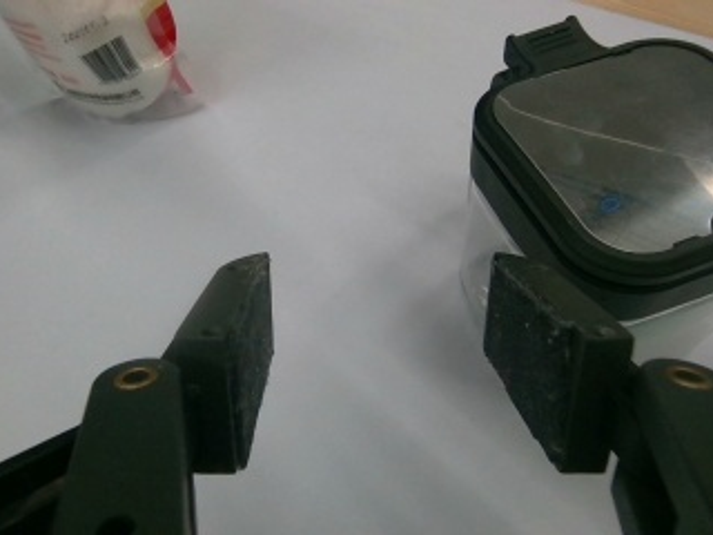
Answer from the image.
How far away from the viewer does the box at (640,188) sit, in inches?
Depth: 4.7 in.

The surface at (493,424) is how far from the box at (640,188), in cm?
Around 9.5 cm.

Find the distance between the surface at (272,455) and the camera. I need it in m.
Around 0.177 m.

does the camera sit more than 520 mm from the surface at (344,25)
No.

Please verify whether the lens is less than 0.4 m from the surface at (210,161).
Yes.

